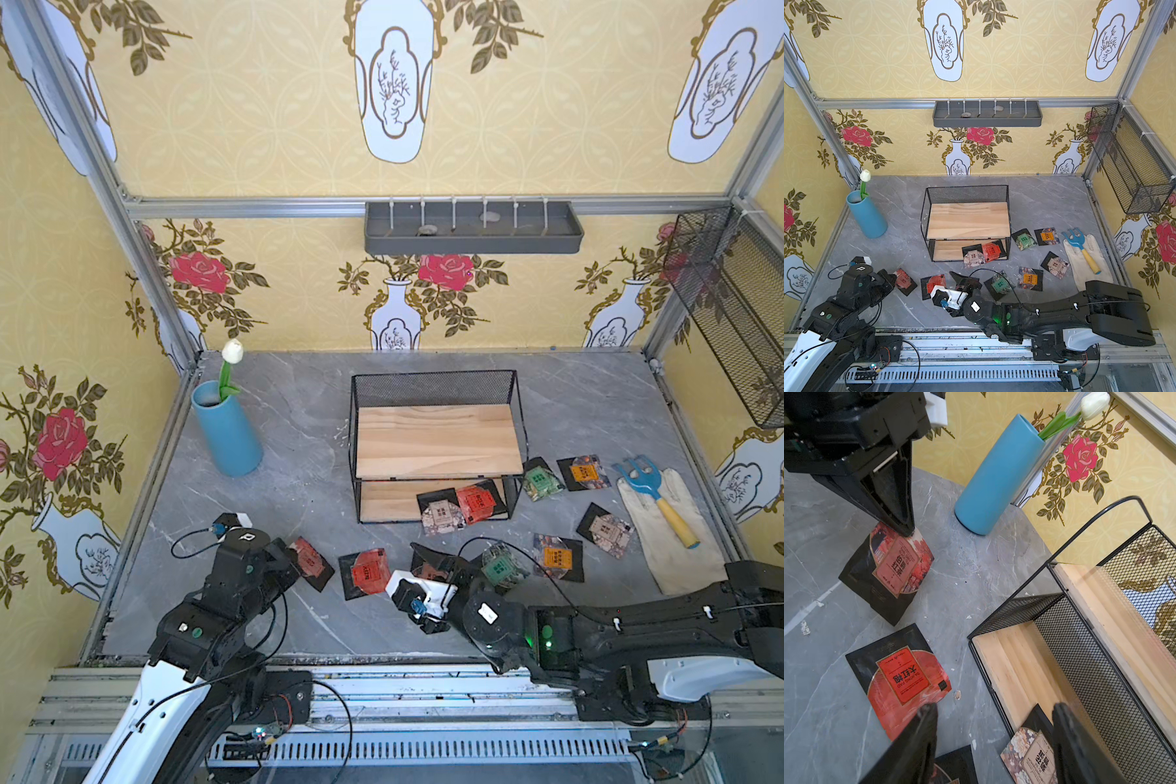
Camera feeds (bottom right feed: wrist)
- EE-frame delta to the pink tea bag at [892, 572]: Left by 0.10 m, up by 0.01 m, forward by 0.13 m
